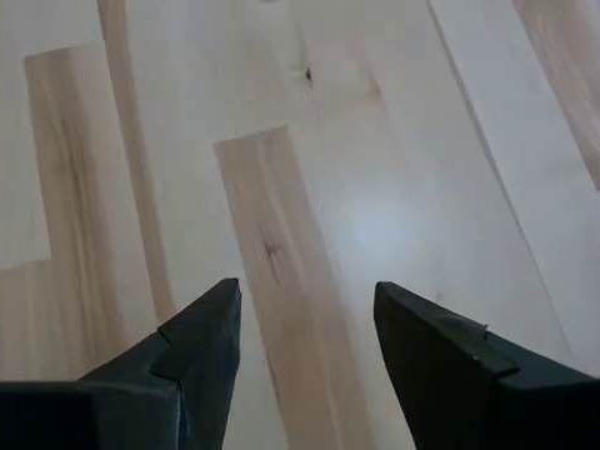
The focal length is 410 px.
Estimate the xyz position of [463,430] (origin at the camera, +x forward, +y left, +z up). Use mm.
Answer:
(67, -26, -33)

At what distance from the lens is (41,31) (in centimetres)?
20.7

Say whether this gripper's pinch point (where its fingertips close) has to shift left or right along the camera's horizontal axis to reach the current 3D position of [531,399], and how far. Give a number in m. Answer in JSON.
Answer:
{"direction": "right", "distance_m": 0.026}

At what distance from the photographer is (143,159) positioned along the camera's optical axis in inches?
7.69

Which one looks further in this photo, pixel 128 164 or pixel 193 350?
pixel 128 164

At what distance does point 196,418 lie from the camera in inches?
2.64

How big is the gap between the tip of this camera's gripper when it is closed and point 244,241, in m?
0.086

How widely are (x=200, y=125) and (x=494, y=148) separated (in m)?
0.147

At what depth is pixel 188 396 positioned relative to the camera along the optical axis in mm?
62

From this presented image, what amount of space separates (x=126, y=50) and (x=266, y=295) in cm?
14.8

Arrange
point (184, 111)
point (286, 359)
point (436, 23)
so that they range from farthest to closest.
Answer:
point (436, 23) → point (184, 111) → point (286, 359)

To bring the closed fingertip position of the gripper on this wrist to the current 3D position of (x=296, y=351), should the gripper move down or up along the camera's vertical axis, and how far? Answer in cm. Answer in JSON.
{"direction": "down", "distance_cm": 3.7}

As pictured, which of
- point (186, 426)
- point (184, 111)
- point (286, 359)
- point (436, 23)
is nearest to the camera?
point (186, 426)

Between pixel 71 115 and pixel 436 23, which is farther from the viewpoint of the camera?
pixel 436 23

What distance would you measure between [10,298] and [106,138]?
88 mm

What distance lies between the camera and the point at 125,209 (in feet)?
0.620

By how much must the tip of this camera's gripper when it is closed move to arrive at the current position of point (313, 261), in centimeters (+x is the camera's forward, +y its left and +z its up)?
(8.1, -0.3, 0.2)

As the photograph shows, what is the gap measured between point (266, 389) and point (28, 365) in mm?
106

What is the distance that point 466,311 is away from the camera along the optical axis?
0.190 m

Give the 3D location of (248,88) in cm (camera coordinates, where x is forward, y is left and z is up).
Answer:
(20.8, 2.7, 7.0)

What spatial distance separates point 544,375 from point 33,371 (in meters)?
0.193

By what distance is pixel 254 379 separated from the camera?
17.6 cm

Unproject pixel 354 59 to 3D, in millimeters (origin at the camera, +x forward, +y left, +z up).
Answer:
(216, -28, 87)

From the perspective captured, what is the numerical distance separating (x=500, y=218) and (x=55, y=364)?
216mm

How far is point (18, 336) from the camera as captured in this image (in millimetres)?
172

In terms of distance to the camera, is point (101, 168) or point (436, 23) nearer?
point (101, 168)

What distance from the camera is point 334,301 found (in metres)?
0.187
